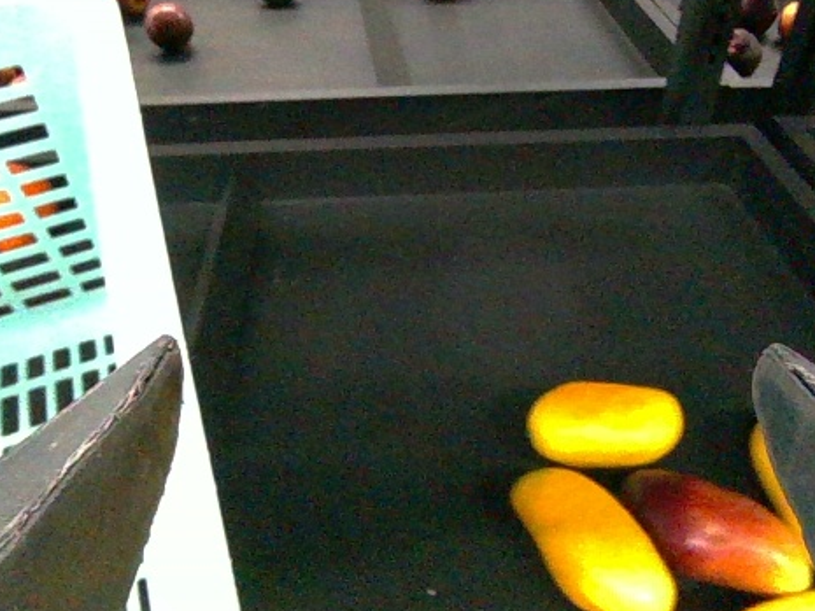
Prompt: Along the approach axis only, how far from the fingertips to the basket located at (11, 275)? In m, please.
Response: 0.211

Prompt: Where does the basket sit, left or right, with respect to the gripper?
Response: left

